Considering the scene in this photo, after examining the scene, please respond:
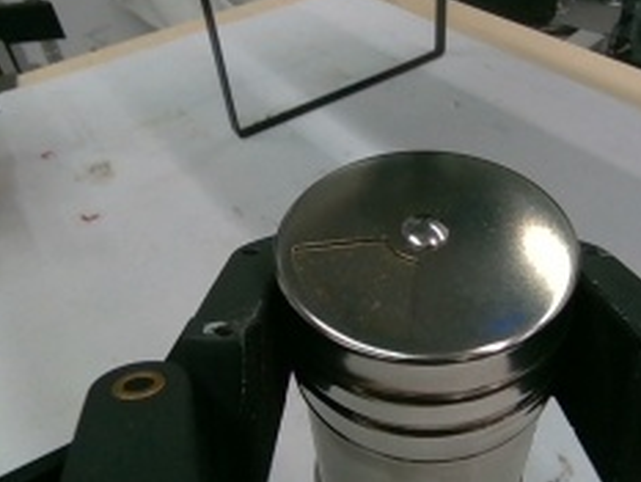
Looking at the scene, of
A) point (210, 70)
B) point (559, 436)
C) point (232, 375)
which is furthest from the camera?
point (210, 70)

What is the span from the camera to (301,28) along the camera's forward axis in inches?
22.96

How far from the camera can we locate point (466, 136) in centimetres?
41.4

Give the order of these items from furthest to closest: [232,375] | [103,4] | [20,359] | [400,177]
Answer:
1. [103,4]
2. [20,359]
3. [400,177]
4. [232,375]

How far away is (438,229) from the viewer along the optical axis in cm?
8.9

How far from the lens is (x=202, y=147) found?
0.436m

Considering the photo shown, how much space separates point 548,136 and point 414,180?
341 millimetres

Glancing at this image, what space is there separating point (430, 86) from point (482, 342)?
1.399 ft

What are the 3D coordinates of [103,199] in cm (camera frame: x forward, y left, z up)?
(40.1, 14.2, 2.7)

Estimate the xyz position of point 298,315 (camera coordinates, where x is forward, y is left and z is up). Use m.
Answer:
(0.081, 0.003, -0.010)

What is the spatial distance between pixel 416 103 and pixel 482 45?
0.116 meters

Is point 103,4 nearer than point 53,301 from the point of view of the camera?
No

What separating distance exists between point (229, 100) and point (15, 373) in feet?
0.728

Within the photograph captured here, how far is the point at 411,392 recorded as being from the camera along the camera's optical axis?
0.247 feet

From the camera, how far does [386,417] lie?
79mm

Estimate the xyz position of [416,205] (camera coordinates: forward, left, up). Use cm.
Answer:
(9.3, -1.5, 0.6)

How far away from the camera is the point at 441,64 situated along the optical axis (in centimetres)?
50.0

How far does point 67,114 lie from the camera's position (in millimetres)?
498

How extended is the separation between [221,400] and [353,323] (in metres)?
0.019

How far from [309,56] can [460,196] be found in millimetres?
469

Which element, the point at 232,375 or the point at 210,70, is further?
the point at 210,70

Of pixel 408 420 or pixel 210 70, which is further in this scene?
pixel 210 70

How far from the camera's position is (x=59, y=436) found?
268 mm
